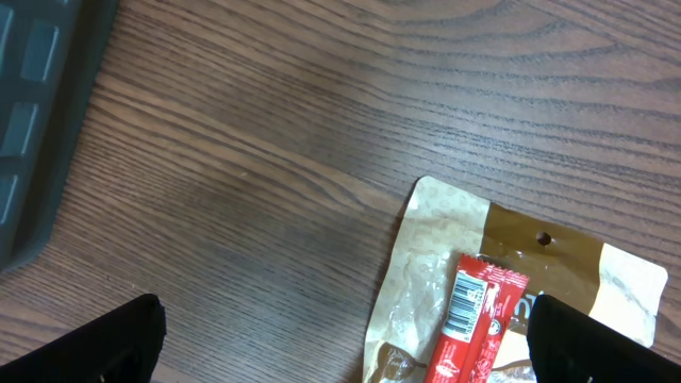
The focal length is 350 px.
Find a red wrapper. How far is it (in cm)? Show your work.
Location: (487, 288)
Opposite edges: (446, 319), (501, 337)
Apparent size = √((501 - 446)² + (337 - 319)²) = 58 px
Actual size ≈ 2.8 cm
Distance from the camera = focal length × actual size / apparent size = 350 × 2.8 / 58 = 16.9 cm
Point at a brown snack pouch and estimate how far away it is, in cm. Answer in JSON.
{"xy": [601, 280], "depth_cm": 18.9}
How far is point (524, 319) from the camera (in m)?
0.089
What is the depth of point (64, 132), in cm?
18.5
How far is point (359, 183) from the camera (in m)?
0.201
